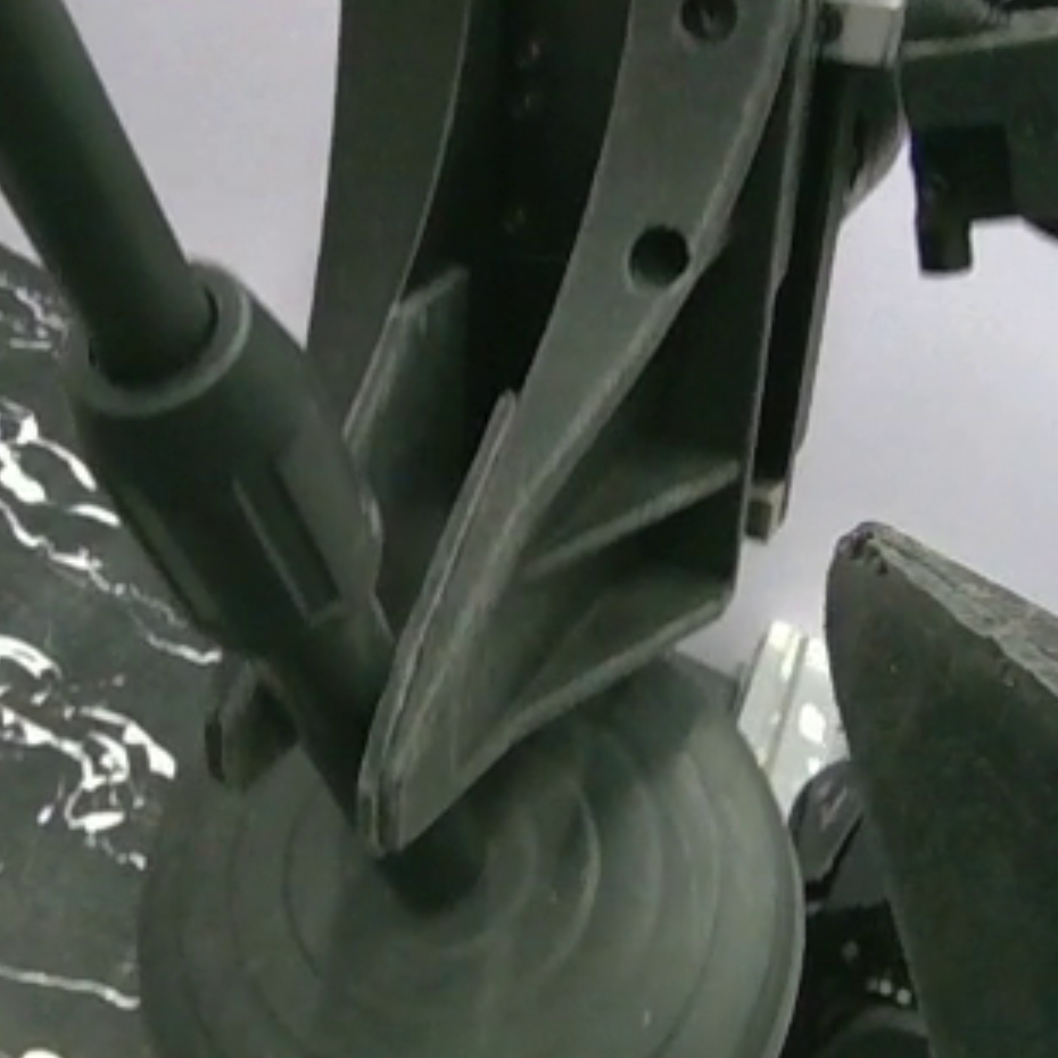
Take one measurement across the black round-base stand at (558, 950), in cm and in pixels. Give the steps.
True size ~ 10.2 cm
Edge pixels: (158, 1050), (800, 890)
Size in the image = sqrt((800 - 158)**2 + (1050 - 890)**2) = 662 px
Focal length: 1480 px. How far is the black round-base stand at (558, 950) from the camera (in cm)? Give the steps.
Distance = focal length * true size / size in the image = 1480 * 10.2 / 662 = 22.8 cm
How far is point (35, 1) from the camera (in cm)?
10.7
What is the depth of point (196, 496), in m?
0.139
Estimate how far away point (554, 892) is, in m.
0.222
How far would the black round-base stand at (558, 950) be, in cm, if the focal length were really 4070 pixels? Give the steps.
Distance = focal length * true size / size in the image = 4070 * 10.2 / 662 = 62.7 cm
